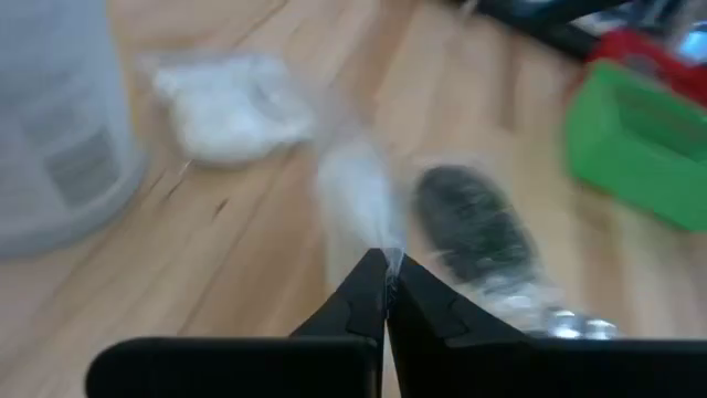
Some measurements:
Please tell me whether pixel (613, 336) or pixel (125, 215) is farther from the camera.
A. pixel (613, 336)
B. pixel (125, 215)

A.

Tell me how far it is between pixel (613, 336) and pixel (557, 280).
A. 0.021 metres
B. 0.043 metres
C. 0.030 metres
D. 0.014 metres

B.

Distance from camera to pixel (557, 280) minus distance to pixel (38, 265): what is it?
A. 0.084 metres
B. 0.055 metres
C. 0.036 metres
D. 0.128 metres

A.

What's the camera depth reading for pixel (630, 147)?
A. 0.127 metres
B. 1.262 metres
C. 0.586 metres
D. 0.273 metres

D.

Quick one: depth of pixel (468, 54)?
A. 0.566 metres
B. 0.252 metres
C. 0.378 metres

C.

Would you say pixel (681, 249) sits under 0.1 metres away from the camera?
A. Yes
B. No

B.

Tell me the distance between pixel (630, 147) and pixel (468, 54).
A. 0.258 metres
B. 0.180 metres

B.

